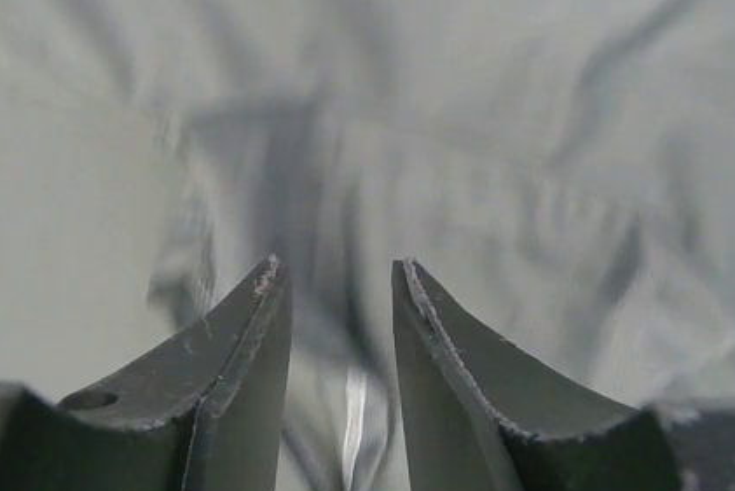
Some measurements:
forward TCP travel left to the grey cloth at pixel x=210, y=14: 10 cm.
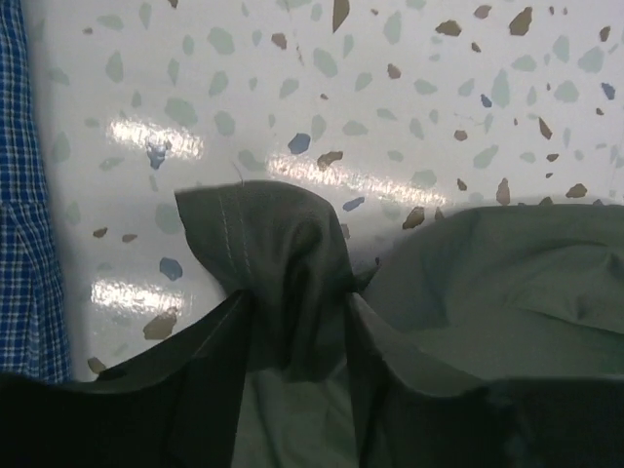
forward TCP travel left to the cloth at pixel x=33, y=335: 1 cm.
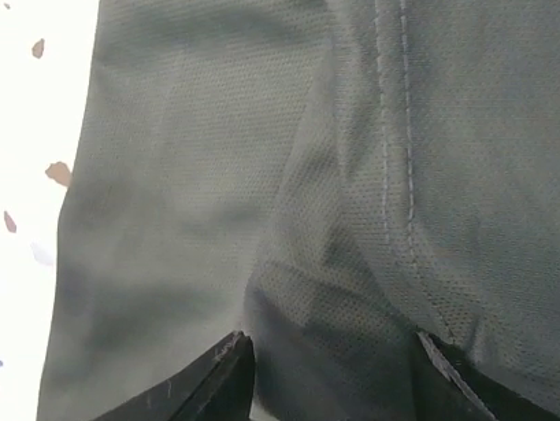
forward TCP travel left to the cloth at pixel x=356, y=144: 3 cm.
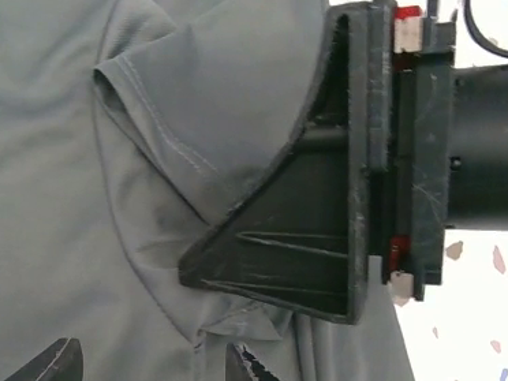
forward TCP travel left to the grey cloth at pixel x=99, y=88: 16 cm.
